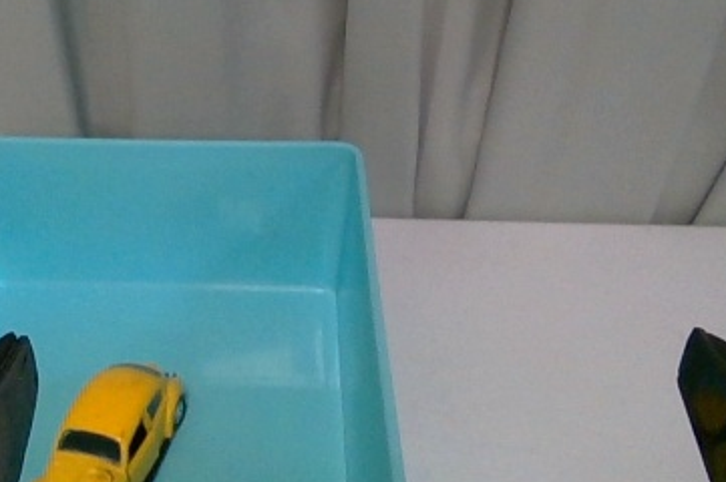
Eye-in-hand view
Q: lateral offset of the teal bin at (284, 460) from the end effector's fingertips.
Left 0.1 inches.
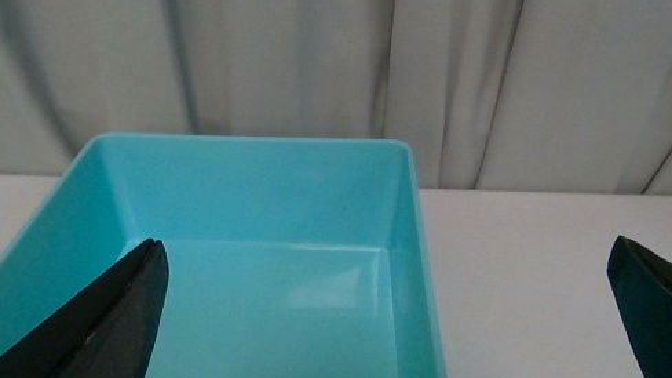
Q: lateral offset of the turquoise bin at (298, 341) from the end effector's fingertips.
Left 1.2 inches.
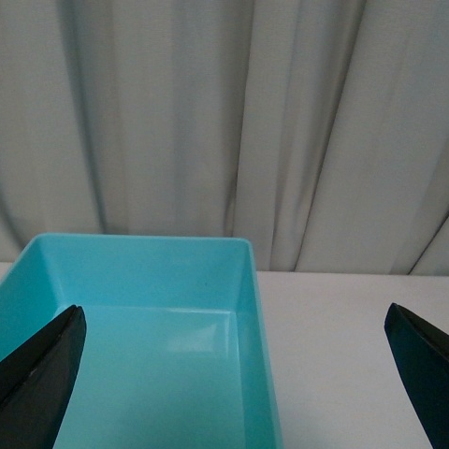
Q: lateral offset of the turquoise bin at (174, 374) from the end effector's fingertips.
Left 1.2 inches.
